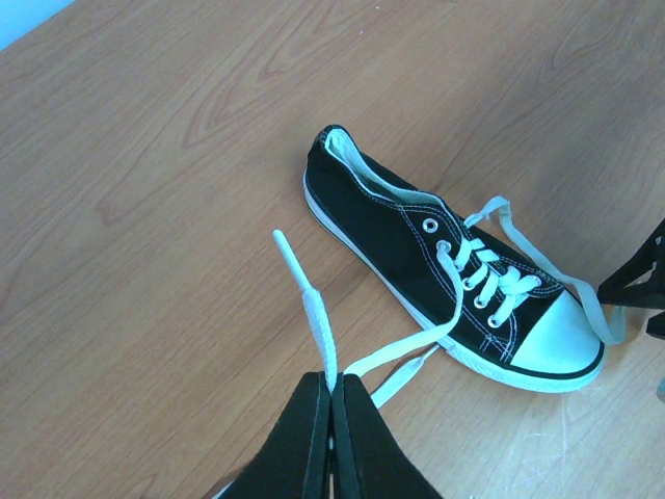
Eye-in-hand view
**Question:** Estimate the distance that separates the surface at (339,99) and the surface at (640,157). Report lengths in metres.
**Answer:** approximately 0.276 metres

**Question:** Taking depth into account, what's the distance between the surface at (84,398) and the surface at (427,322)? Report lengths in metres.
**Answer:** approximately 0.252 metres

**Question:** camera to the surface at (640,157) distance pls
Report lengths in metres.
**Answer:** approximately 0.361 metres

